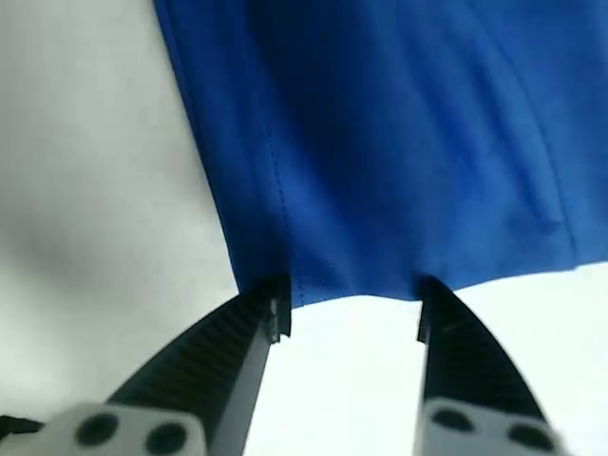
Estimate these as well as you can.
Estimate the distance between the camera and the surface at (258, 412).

Estimated at 157 millimetres.

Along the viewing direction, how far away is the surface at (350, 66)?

About 106 millimetres from the camera.

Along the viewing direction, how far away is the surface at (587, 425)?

Maybe 154 millimetres.

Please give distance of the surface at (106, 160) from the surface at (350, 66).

My estimate is 70 millimetres.

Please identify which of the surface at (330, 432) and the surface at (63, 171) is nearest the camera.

The surface at (63, 171) is the nearer one.

